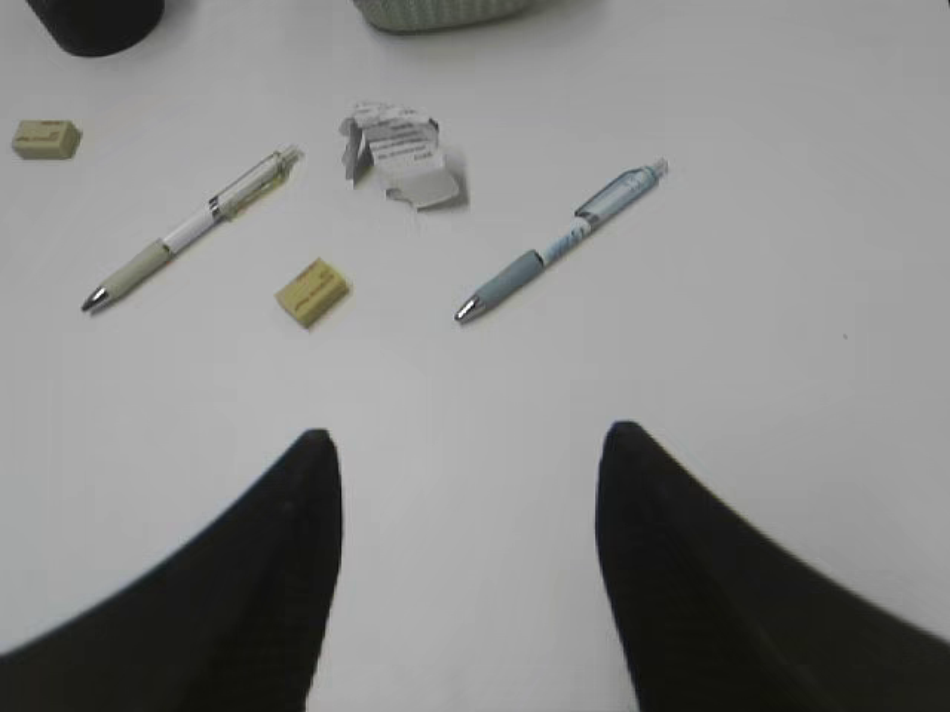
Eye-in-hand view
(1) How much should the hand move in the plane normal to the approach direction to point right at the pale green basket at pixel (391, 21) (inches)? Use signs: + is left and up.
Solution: 1.6, 2.3
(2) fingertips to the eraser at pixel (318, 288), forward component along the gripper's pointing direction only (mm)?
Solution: 251
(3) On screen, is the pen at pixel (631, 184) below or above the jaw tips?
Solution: above
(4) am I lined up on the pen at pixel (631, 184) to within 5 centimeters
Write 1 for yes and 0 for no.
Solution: 0
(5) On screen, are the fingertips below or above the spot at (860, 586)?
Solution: above
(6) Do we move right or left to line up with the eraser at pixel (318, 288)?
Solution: left
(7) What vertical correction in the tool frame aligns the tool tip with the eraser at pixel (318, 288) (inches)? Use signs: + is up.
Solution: -2.5
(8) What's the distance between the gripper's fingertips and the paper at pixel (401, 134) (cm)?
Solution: 29.6
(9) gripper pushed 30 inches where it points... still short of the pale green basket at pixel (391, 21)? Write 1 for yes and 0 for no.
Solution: 0
